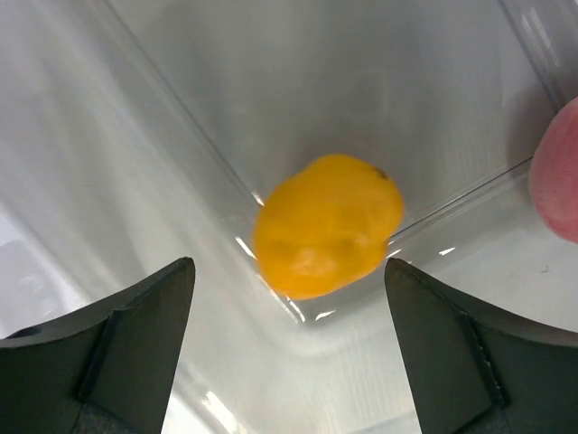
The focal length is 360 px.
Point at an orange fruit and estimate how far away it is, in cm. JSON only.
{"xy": [326, 223], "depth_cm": 17.5}
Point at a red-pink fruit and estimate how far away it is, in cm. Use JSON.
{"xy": [554, 163], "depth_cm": 16.3}
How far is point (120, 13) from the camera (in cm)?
22.1
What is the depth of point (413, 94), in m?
0.205
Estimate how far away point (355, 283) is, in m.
0.252
